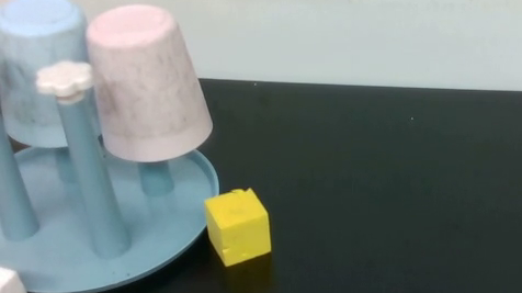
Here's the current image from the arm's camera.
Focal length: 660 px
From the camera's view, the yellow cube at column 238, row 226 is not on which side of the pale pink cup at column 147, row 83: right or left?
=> left
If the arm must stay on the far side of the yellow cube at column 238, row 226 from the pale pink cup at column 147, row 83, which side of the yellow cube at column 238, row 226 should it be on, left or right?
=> right
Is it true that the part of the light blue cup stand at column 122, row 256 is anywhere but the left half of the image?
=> no
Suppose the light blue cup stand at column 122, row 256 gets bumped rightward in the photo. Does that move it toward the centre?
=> yes
